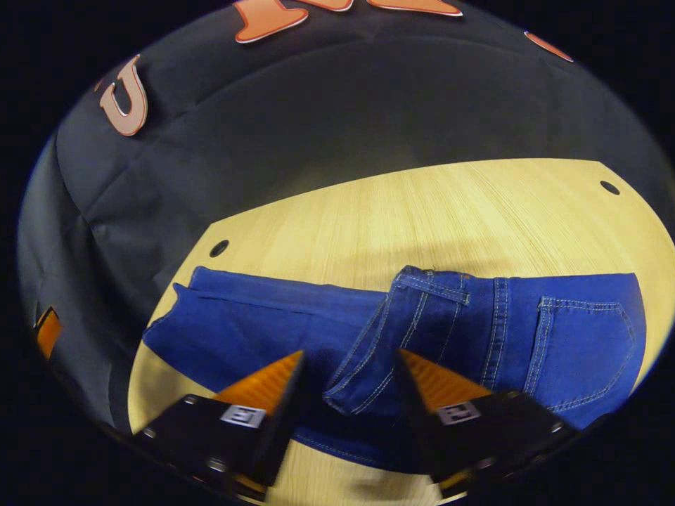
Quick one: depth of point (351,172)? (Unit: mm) About 436 mm.
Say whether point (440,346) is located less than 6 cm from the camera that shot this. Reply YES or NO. NO.
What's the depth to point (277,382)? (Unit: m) About 0.101 m.
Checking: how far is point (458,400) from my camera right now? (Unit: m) About 0.068 m.
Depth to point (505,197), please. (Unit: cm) About 28.0 cm.
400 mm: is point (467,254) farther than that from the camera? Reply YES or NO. NO.
